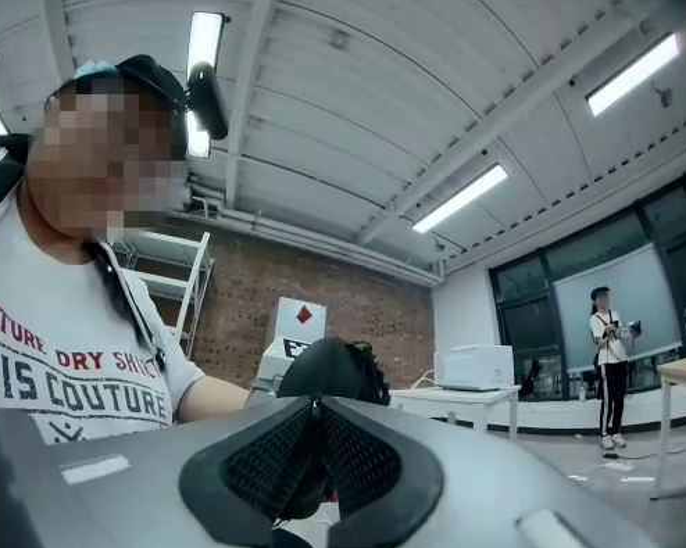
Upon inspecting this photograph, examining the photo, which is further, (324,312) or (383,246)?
(383,246)

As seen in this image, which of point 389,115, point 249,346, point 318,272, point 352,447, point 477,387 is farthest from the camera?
point 318,272

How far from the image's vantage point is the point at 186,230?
229.5cm

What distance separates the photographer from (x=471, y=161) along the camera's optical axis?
1.955m

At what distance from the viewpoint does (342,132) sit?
1.865m

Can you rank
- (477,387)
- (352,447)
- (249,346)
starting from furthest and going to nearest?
1. (249,346)
2. (477,387)
3. (352,447)

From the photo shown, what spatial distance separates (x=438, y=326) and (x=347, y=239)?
2232 mm

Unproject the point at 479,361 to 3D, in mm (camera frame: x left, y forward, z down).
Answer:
(-754, 1001, 458)

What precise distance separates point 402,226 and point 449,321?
1.856 meters

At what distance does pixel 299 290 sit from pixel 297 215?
3.524 feet

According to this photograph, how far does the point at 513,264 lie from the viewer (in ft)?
9.569

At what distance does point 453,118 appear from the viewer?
163.3 centimetres

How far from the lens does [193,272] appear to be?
1547mm

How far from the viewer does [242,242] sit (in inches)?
102.61

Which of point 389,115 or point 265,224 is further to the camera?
point 265,224

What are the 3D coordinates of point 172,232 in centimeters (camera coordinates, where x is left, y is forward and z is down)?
(216.9, 219.8, -58.2)

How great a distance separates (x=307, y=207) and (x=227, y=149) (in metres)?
1.234

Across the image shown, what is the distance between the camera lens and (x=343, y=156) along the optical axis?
6.899ft

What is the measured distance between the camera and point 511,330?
8.740ft

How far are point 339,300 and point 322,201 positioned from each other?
1.362 metres

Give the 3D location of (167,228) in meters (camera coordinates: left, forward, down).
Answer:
(2.256, 2.179, -0.644)

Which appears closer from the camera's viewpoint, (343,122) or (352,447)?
(352,447)

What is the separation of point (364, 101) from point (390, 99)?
227mm
